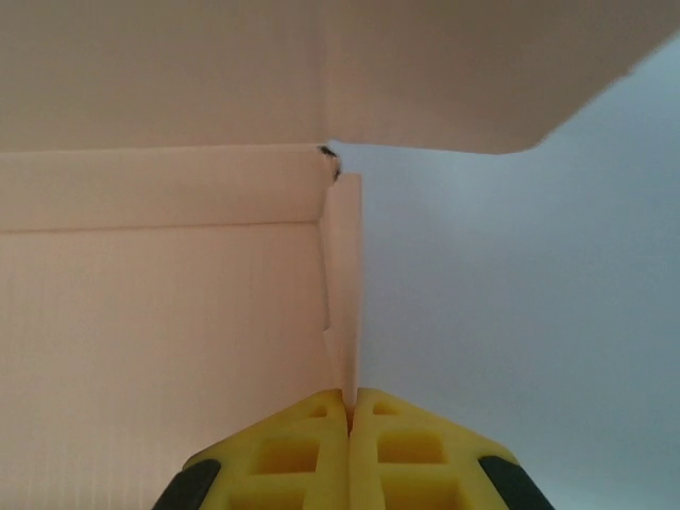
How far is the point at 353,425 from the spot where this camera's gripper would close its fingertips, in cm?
2.0

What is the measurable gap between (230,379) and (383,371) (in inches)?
1.83

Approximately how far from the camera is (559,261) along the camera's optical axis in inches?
5.36

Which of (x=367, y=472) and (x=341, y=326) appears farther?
(x=341, y=326)

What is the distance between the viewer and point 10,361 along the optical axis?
12.1 centimetres

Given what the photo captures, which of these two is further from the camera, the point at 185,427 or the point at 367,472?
the point at 185,427

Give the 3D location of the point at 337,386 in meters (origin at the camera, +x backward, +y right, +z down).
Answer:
(-0.125, -0.001, 0.040)

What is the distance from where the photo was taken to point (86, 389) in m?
0.121

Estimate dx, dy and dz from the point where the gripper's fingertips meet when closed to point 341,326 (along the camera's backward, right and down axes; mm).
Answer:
(-32, -1, -14)

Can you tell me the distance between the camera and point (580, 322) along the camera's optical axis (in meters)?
0.134

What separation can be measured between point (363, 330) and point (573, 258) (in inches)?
2.90

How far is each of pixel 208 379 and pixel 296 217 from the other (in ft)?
0.184

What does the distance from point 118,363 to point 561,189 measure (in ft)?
0.498

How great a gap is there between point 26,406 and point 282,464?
94mm

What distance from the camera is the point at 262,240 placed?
13.1 cm

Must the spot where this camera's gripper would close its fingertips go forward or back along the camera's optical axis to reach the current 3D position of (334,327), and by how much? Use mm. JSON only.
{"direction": "forward", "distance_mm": 34}

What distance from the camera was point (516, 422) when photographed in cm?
12.9

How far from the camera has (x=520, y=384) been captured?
0.429 ft

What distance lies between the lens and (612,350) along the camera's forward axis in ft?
0.441

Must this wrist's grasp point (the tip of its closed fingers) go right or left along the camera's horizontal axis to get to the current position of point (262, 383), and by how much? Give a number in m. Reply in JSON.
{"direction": "left", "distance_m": 0.025}

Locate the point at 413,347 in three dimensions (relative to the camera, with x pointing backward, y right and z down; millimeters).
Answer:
(-129, 22, 29)

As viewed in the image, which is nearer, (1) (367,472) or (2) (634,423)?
(1) (367,472)

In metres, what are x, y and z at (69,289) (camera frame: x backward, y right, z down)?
(-0.125, -0.083, 0.011)

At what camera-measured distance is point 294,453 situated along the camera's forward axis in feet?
0.239

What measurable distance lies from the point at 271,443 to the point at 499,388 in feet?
0.282
